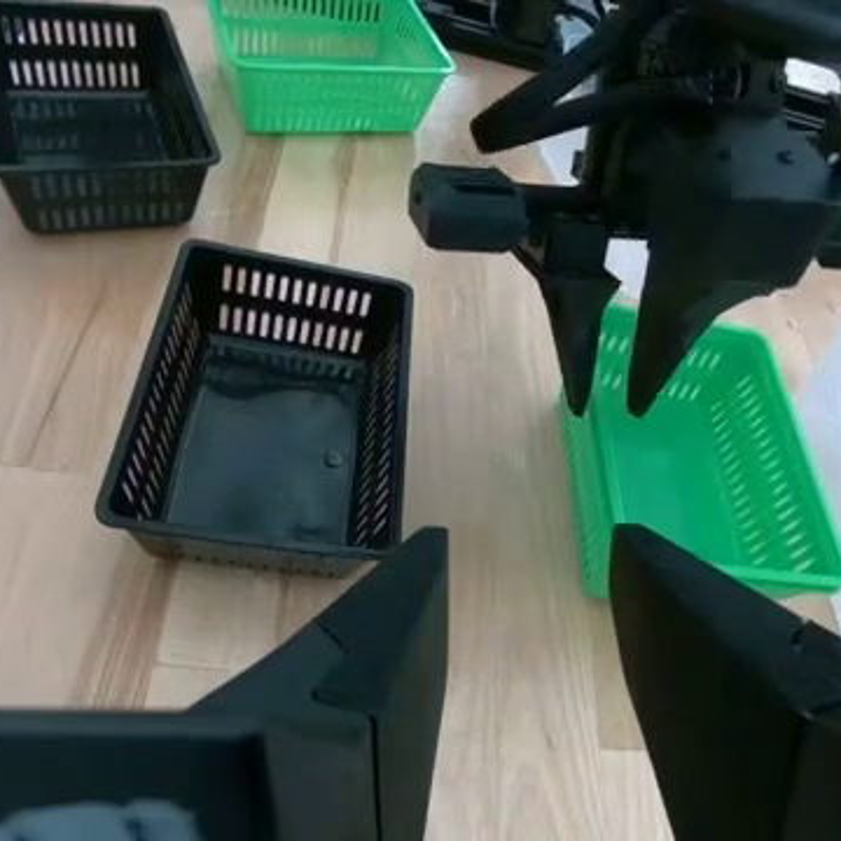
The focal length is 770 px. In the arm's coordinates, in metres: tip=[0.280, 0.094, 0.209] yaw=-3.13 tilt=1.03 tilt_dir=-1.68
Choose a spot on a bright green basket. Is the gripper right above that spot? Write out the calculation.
Bright green basket: at (314, 80)
Where the gripper would land: (367, 831)
Error right in the image: about -0.070 m
Error up in the image: about 0.404 m
Image right, in the arm's axes = (cos(yaw), sin(yaw)) = (cos(-3.13), sin(-3.13)) = (-1.000, -0.012)
Image up, in the arm's axes = (-sin(yaw), cos(yaw)) = (0.012, -1.000)
Move = error right * image right + error up * image up = -0.070 * (-1.000, -0.012) + 0.404 * (0.012, -1.000) = (0.075, -0.403) m
Target = tip + move = (0.280, 0.094) + (0.075, -0.403) = (0.355, -0.309) m
Length of the move = sqrt(0.075^2 + (-0.403)^2) = 0.410 m
Lined up (within 0.02 m)? 0.410 >= 0.02, so no
